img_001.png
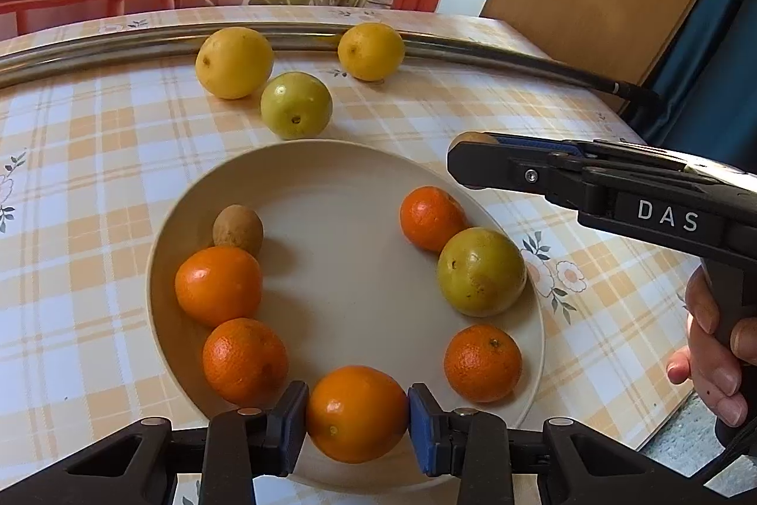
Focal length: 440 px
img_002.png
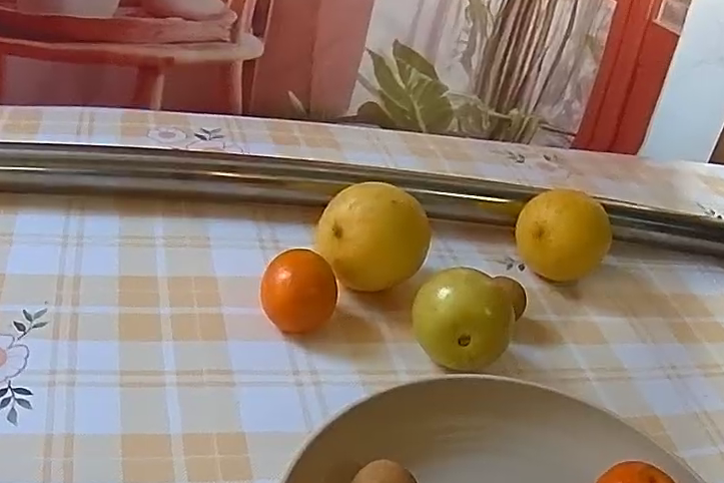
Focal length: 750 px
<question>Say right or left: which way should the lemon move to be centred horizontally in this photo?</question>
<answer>left</answer>
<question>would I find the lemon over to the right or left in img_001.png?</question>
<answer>left</answer>
